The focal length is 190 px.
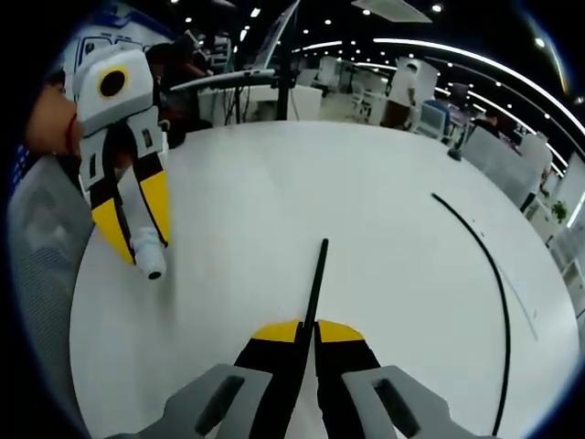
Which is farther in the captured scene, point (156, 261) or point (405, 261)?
point (405, 261)

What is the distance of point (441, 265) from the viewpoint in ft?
0.594

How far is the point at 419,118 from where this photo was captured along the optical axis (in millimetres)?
2187

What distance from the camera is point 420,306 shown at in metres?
0.144

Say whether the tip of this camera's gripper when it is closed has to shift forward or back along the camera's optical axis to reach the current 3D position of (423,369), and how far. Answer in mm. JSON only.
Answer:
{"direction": "back", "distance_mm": 23}

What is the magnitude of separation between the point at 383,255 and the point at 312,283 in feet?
0.271

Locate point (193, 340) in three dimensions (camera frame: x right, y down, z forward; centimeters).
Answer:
(-7.8, 8.2, 10.8)

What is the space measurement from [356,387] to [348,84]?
622.6 centimetres

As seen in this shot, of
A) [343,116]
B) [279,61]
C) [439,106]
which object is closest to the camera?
[279,61]

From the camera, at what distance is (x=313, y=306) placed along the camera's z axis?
138mm

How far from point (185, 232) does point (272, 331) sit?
0.489 ft

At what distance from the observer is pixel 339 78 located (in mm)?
4309

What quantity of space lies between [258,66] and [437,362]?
26.91 inches

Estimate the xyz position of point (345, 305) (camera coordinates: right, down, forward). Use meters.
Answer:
(0.036, 0.062, 0.144)

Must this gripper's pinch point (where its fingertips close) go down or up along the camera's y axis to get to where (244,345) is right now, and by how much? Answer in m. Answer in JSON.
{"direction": "down", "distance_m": 0.020}

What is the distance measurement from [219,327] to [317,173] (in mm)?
243

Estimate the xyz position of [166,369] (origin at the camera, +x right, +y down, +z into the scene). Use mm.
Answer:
(-97, 102, 86)

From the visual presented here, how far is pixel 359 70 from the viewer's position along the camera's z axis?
13.315 ft

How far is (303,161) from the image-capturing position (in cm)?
31.0

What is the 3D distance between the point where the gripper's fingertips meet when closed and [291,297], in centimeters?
2.5

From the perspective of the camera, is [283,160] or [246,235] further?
[283,160]

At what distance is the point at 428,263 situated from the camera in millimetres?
182

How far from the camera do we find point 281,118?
584 mm

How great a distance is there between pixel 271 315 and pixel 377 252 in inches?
4.77

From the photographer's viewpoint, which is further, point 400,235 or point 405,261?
point 400,235

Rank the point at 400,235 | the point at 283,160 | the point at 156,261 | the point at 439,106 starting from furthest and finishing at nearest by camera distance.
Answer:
the point at 439,106, the point at 283,160, the point at 400,235, the point at 156,261

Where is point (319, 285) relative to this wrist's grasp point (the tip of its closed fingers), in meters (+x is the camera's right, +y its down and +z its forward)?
(0.011, -0.015, 0.026)
